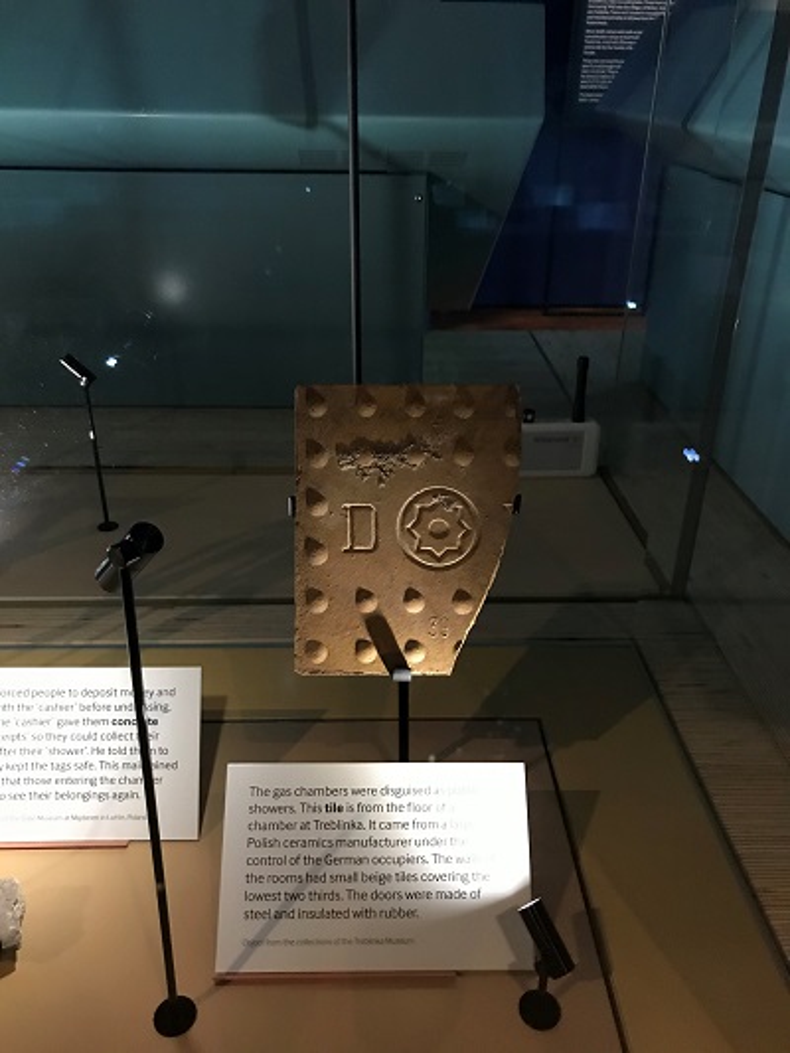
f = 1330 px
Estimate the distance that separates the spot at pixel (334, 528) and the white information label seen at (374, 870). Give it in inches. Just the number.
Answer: 6.8
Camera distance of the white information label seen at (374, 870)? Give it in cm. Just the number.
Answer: 66.6
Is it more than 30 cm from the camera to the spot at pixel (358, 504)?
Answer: yes
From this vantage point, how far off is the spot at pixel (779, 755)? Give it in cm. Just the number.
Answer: 82.7
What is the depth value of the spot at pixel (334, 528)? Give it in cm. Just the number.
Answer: 68.1
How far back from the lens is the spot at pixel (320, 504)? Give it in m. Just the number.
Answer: 0.678
